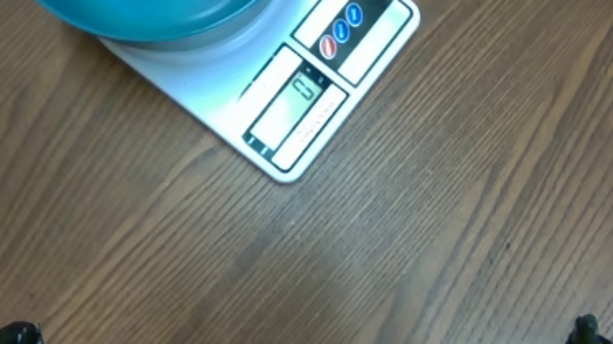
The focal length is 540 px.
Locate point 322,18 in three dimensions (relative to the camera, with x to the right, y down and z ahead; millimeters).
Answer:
(10, -101, 351)

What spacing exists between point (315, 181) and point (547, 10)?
0.677ft

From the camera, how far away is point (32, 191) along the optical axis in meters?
0.354

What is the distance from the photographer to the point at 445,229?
0.356 metres

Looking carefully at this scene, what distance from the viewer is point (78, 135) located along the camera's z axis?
35.9 cm

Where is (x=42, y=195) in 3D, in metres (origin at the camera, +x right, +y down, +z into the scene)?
(-0.175, 0.015, 0.354)

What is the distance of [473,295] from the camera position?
0.351 metres

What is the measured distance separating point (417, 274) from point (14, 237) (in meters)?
0.266

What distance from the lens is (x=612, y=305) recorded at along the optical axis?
35.1 cm

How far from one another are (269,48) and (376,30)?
73 mm

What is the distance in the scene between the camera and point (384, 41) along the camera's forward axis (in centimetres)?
35.5

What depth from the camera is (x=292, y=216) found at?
0.355m

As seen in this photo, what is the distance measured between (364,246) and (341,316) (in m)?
0.048

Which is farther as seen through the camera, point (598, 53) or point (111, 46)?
point (598, 53)

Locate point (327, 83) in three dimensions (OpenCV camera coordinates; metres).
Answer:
(0.013, -0.058, 0.349)

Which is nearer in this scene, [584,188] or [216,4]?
[216,4]

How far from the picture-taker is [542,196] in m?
0.360

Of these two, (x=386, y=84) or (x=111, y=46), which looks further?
(x=386, y=84)

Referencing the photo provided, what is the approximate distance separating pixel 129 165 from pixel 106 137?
25mm

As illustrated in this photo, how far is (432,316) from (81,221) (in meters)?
0.238

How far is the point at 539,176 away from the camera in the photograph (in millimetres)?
361
